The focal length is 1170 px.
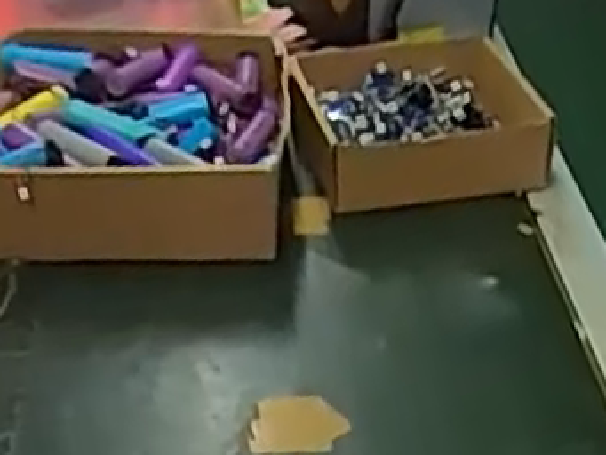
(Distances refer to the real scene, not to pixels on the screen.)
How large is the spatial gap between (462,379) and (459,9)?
38.8cm

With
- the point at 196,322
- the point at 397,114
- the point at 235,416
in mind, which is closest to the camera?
the point at 235,416

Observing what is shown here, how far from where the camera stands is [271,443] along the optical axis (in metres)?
0.63

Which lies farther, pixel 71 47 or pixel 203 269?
pixel 71 47

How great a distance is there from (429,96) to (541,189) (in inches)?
4.73

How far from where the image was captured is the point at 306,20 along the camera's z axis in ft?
3.41

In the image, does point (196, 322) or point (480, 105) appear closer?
point (196, 322)

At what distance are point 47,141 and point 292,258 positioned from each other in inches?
6.66

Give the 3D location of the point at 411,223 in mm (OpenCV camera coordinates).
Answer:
(74, -3, 802)

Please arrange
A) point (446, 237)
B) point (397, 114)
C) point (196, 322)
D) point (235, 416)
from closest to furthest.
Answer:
1. point (235, 416)
2. point (196, 322)
3. point (446, 237)
4. point (397, 114)

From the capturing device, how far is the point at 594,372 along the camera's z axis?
66.2cm

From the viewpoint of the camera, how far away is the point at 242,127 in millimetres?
799

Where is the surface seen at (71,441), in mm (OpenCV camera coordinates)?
(-124, 115, 628)

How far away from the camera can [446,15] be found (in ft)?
3.16

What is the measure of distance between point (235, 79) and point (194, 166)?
0.559ft

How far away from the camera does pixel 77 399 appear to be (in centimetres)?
65.5

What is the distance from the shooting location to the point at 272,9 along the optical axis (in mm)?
1056

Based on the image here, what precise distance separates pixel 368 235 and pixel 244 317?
12.1cm

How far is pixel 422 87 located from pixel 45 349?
0.36 meters

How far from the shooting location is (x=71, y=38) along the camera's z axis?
2.818 feet

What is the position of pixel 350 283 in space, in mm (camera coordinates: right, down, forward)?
(31, 36, 748)

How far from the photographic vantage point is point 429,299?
0.74 meters
